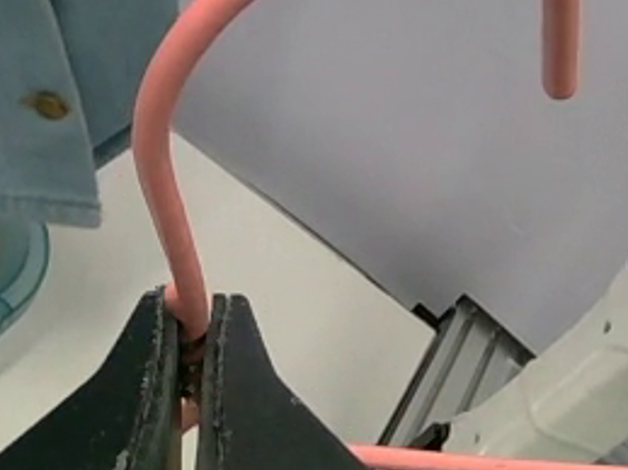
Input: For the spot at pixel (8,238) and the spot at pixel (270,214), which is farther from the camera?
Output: The spot at pixel (270,214), I'd say.
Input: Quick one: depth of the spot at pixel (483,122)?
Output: Roughly 84.0 centimetres.
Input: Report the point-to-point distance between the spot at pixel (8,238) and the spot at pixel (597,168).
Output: It comes to 48.7 centimetres.
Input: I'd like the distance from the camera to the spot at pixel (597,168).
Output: 82.2 centimetres or so.
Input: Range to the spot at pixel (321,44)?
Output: The spot at pixel (321,44) sits about 86.6 centimetres away.
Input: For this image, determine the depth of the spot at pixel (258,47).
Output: It's about 89.3 centimetres away.
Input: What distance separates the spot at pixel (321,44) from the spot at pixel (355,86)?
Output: 4.9 centimetres or so.
